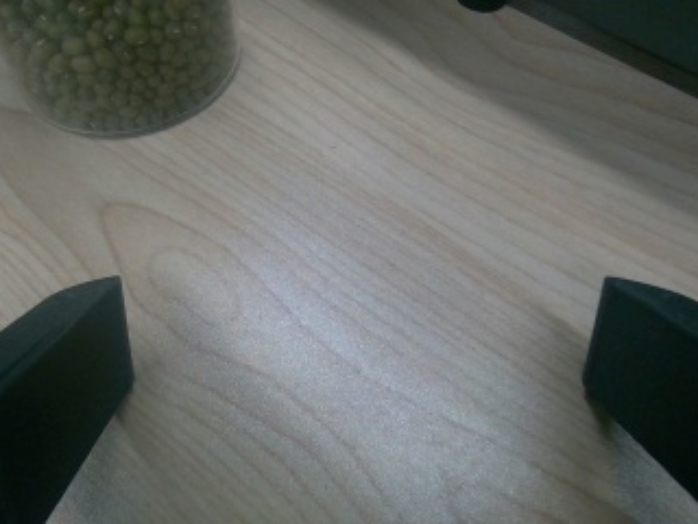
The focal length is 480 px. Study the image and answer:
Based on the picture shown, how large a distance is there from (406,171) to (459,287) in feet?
0.096

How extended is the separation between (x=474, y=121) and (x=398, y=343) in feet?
0.195

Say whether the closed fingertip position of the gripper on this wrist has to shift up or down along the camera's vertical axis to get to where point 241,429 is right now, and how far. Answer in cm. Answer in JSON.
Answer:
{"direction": "down", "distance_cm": 2.2}

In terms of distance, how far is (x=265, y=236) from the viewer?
9.7 cm

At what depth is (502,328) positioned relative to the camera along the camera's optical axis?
0.091 metres

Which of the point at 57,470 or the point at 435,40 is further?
the point at 435,40

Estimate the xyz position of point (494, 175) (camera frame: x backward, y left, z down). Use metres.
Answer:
(-0.108, -0.032, -0.019)

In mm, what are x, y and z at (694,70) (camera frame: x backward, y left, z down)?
(-119, -82, -46)

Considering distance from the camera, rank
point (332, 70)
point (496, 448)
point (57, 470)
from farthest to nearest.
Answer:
1. point (332, 70)
2. point (496, 448)
3. point (57, 470)

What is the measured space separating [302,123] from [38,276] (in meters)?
0.066

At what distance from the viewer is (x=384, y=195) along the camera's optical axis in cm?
10.4

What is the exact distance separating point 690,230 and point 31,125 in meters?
0.149

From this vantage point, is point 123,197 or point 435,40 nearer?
point 123,197

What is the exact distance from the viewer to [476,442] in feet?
0.265

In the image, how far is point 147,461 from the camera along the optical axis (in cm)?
7.6

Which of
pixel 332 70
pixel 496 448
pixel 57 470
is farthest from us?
pixel 332 70

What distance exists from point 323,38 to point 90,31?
0.061 metres

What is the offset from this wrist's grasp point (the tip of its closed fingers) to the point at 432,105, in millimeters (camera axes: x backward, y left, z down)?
(-4, -19, -45)

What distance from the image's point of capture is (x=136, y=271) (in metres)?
0.092

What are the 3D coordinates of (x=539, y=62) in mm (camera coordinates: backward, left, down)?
(-126, -49, -52)

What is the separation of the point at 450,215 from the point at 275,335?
4.5 cm

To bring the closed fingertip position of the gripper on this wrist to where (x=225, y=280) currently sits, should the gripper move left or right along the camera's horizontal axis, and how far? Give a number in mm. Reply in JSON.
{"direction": "left", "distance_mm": 25}

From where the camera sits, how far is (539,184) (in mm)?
107

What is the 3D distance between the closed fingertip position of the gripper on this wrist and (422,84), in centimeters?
5.5

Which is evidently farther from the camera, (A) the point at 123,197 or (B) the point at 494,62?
(B) the point at 494,62

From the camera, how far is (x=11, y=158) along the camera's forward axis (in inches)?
4.06

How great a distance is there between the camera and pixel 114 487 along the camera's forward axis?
0.241 feet
